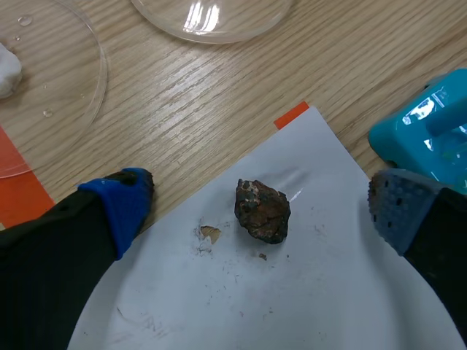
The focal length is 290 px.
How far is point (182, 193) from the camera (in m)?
0.122
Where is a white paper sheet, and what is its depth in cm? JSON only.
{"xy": [306, 307], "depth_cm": 11.7}
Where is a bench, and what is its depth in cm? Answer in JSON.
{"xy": [220, 102], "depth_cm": 13.2}
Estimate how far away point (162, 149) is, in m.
0.125
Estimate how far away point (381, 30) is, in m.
0.148
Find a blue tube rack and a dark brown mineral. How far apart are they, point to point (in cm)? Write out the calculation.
Blue tube rack: at (427, 124), depth ≈ 12.1 cm
Dark brown mineral: at (263, 211), depth ≈ 10.4 cm
Gap across the image ≈ 8.0 cm
Depth gap = 12.1 − 10.4 = 1.7 cm
Total distance = √(gap across the image² + depth gap²) = √(8.0² + 1.7²) = 8.2 cm
